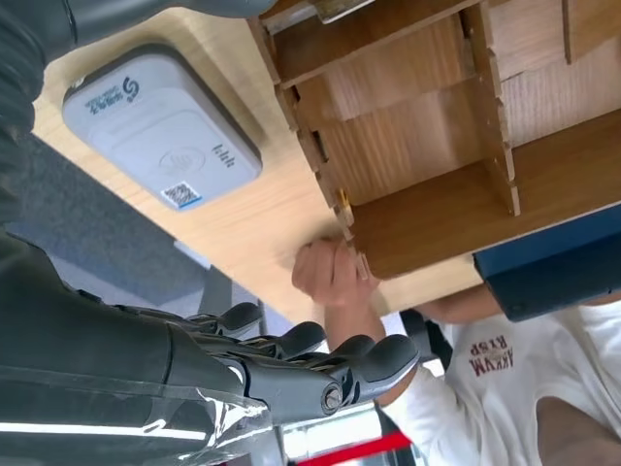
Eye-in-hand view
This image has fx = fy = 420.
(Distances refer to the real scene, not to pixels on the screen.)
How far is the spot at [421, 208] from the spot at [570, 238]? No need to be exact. 352 millimeters
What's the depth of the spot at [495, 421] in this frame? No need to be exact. 731 millimeters
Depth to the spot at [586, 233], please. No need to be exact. 524 millimeters
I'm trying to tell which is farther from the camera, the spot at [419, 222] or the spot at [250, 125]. the spot at [250, 125]
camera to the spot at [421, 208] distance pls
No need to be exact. 283 millimeters
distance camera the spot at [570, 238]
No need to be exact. 528 millimeters
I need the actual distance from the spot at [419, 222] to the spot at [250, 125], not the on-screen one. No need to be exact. 150 millimeters
